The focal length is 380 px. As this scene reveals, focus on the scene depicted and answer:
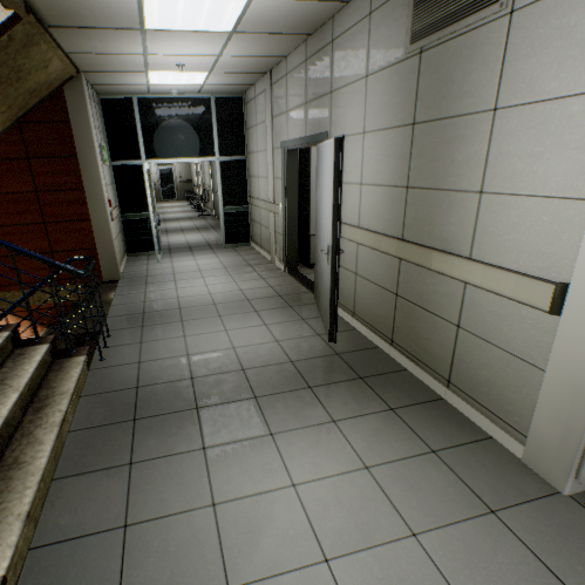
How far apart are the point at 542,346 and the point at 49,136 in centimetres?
692

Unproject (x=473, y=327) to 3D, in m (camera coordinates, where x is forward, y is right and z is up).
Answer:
(2.84, 1.30, -0.27)

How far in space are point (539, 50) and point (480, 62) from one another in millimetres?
423

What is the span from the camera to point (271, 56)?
18.7ft

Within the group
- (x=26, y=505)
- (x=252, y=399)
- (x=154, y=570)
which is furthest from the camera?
(x=252, y=399)

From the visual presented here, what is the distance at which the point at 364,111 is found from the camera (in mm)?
3939

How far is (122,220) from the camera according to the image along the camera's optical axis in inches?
326

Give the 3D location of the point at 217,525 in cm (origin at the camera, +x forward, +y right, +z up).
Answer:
(198, -42, -130)

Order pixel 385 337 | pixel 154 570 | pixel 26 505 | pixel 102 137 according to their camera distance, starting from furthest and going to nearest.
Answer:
pixel 102 137, pixel 385 337, pixel 26 505, pixel 154 570

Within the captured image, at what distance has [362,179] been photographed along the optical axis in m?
4.09

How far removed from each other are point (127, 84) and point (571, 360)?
25.2ft

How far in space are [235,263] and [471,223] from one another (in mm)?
5526

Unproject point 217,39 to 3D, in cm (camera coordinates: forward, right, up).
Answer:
(472, -94, 306)

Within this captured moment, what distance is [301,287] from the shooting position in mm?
6078

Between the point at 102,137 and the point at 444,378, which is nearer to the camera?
the point at 444,378

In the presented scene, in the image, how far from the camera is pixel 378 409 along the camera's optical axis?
3.02m

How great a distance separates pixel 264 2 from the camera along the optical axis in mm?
3790

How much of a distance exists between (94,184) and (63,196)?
0.54m

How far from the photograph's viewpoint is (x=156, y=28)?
422 centimetres

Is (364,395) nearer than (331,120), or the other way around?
(364,395)

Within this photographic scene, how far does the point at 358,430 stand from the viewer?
2.77 m

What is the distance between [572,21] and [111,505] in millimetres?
3564

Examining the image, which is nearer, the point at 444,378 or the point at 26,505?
the point at 26,505
